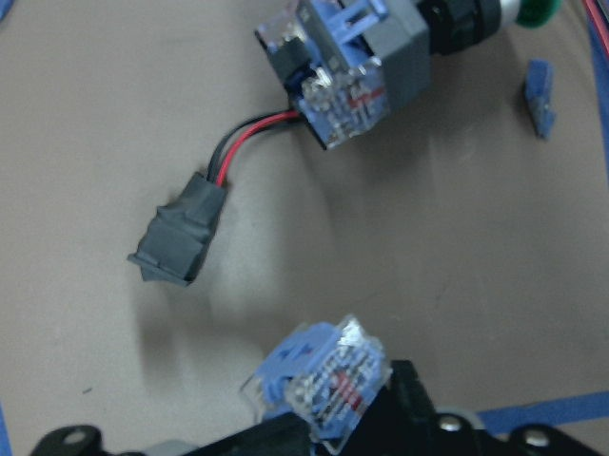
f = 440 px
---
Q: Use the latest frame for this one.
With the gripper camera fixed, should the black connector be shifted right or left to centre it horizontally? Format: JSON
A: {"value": "right"}
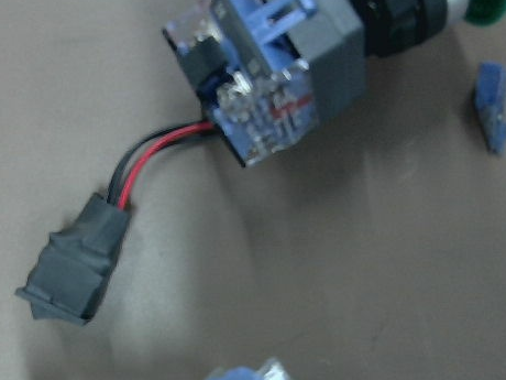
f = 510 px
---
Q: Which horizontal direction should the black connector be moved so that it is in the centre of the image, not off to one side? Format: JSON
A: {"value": "right"}
